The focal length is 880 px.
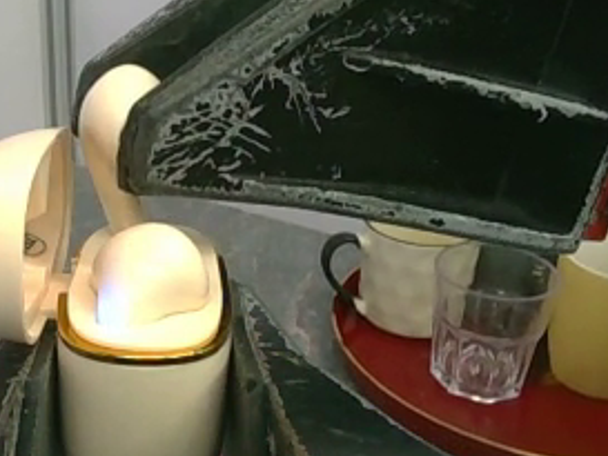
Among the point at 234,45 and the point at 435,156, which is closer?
the point at 234,45

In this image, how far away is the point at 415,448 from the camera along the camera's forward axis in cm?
8.8

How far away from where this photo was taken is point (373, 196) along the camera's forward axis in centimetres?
14.4

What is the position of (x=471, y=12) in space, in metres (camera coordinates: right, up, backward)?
(0.026, 0.034, -0.143)

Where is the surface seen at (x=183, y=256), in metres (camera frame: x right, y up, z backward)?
(-0.016, -0.004, -0.113)

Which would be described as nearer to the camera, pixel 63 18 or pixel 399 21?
pixel 399 21

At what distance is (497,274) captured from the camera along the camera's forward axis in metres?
0.676

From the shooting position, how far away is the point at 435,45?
5.59 inches

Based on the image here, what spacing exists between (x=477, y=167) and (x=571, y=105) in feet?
0.057

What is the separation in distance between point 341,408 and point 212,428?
0.021 m

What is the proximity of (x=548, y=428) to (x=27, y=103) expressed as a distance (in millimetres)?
662

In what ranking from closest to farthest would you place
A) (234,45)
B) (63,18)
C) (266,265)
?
(234,45) → (266,265) → (63,18)

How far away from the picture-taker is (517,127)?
151 mm

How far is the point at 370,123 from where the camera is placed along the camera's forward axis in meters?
0.140

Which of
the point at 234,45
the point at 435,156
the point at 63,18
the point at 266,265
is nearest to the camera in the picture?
the point at 234,45

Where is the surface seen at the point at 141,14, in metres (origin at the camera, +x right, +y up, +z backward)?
(-0.177, 0.234, -0.935)

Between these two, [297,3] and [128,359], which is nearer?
[128,359]

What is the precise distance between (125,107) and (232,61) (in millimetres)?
17

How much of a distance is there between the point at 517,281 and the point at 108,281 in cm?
59.0

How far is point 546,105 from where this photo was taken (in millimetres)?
147

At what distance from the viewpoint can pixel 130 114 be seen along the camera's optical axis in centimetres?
12.3

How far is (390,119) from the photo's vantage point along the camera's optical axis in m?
0.142

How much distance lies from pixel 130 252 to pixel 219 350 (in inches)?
0.66
